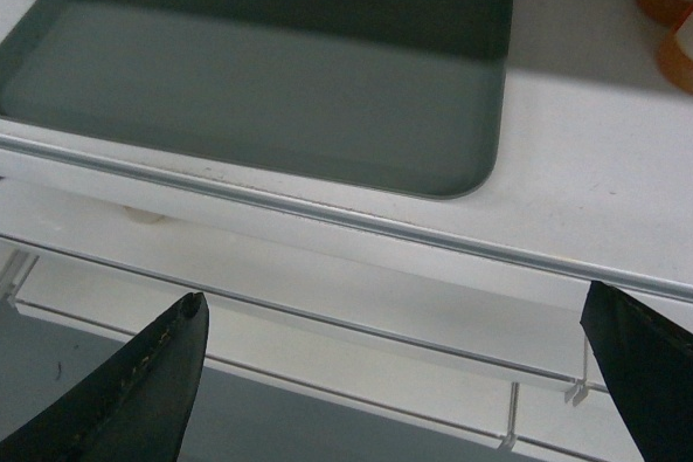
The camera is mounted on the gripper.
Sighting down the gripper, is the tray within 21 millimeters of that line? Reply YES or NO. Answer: NO
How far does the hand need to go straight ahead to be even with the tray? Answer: ~266 millimeters
